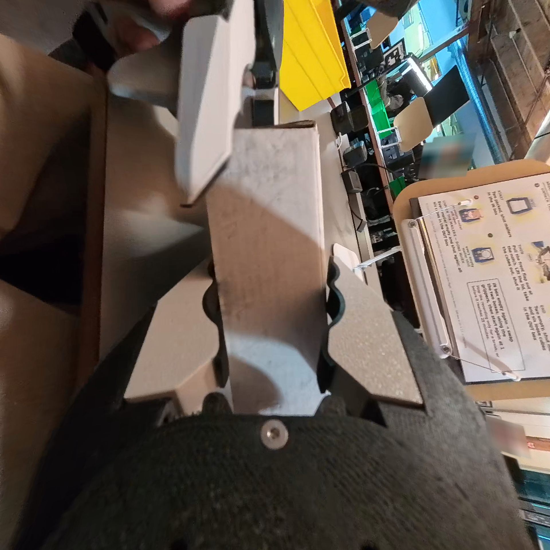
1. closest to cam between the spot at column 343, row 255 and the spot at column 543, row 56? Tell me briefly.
The spot at column 343, row 255 is nearer.
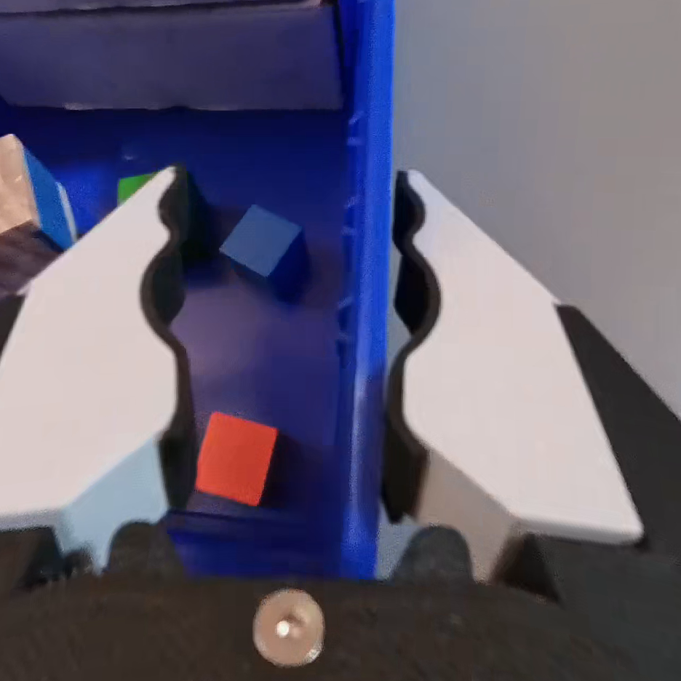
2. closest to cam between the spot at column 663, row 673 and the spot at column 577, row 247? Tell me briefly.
The spot at column 663, row 673 is nearer.
